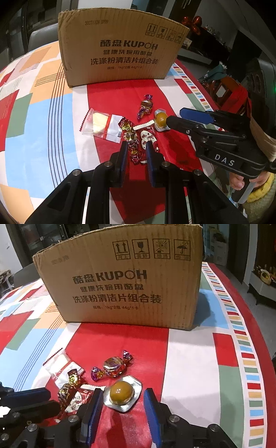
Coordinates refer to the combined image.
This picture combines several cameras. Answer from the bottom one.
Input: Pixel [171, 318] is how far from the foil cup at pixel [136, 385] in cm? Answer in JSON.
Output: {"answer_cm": 10.7}
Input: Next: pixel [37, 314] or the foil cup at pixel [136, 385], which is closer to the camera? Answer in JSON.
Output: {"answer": "foil cup at pixel [136, 385]"}
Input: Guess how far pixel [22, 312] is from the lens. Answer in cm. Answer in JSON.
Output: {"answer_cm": 35.4}
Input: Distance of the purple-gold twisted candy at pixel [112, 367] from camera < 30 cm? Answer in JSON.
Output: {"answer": true}
